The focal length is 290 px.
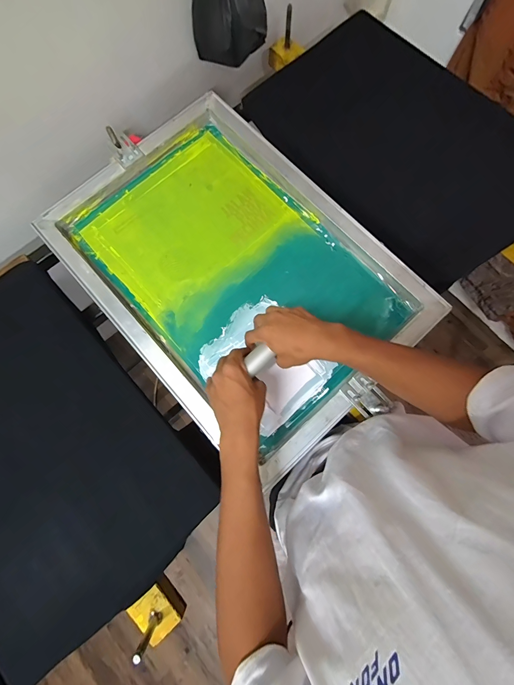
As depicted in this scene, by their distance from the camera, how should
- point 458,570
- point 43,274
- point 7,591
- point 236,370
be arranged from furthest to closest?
point 43,274, point 7,591, point 236,370, point 458,570

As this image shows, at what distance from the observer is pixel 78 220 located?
0.601 metres

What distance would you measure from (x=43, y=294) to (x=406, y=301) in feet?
2.341

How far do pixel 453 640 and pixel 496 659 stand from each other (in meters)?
0.020

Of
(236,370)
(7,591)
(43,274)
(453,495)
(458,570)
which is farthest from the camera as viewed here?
(43,274)

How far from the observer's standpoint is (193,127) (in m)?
0.633

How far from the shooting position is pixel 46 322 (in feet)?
1.918

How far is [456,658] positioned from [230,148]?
76.9 cm

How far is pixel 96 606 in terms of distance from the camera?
0.463 m

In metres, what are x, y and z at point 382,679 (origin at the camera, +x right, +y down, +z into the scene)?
(0.071, 0.192, 0.167)

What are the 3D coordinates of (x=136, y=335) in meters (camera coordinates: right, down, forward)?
(-0.214, -0.012, 0.522)

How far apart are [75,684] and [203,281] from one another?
5.376 ft

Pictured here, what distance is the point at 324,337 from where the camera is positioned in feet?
1.196

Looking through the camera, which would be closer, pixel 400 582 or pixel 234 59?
pixel 400 582

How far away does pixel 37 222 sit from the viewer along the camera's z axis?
576 mm

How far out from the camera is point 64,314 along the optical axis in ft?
1.939

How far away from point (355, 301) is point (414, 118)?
49.9cm

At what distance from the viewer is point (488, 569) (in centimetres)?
17.5

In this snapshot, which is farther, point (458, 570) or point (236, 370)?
point (236, 370)

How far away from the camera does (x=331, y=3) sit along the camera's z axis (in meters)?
0.808

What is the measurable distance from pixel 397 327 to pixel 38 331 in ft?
2.292

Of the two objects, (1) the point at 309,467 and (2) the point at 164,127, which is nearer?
(1) the point at 309,467

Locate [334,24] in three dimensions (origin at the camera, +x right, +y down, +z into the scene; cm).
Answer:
(23.1, -95.2, 87.6)
